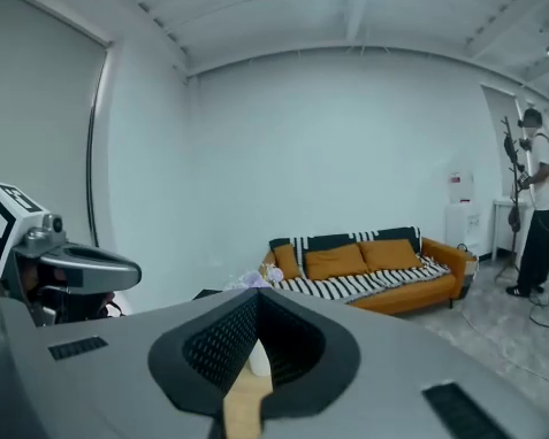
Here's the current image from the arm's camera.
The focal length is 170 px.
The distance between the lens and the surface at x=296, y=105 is 155cm.
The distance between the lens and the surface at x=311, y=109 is 154cm.
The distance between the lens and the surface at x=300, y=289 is 127cm.
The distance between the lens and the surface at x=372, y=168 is 155cm.
